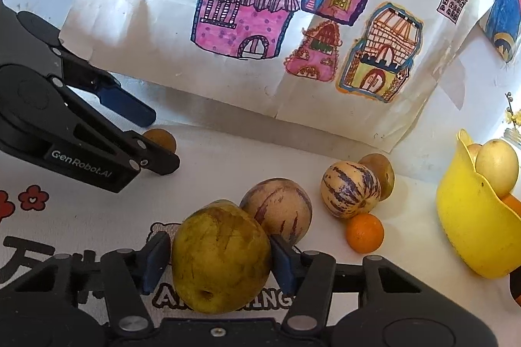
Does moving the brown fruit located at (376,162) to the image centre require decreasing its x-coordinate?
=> Yes
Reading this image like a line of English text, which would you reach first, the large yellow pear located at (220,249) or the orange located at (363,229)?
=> The large yellow pear
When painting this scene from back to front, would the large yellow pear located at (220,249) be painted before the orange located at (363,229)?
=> No
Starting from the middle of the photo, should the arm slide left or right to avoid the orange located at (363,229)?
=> Left
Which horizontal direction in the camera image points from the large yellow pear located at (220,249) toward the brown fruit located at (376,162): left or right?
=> Right
